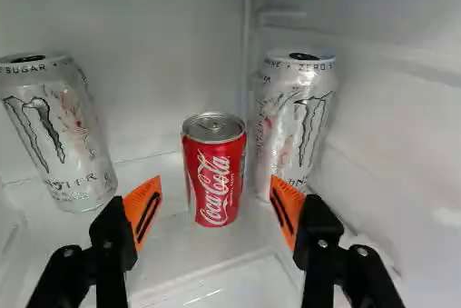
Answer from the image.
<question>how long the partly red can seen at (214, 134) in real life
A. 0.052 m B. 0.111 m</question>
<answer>B</answer>
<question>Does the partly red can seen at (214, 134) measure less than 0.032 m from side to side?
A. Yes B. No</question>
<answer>B</answer>
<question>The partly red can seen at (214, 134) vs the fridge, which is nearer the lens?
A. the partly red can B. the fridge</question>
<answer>A</answer>
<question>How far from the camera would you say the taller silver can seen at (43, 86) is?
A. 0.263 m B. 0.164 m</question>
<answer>B</answer>
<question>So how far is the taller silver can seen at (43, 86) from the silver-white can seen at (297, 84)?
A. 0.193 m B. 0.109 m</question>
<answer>A</answer>
